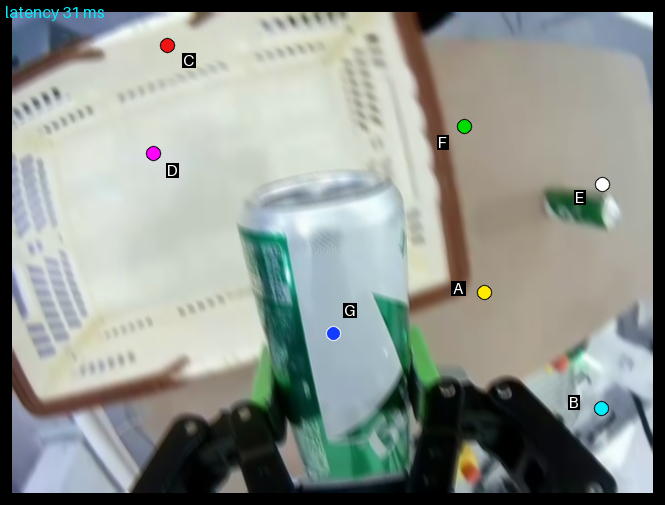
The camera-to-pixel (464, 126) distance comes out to 467 millimetres.
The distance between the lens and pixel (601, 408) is 959 millimetres.
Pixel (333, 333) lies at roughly 103 millimetres from the camera.
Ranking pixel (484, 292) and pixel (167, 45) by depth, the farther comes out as pixel (484, 292).
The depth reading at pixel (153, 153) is 377 millimetres.
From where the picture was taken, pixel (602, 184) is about 564 millimetres away.
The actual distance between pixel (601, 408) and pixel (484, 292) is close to 959 millimetres.
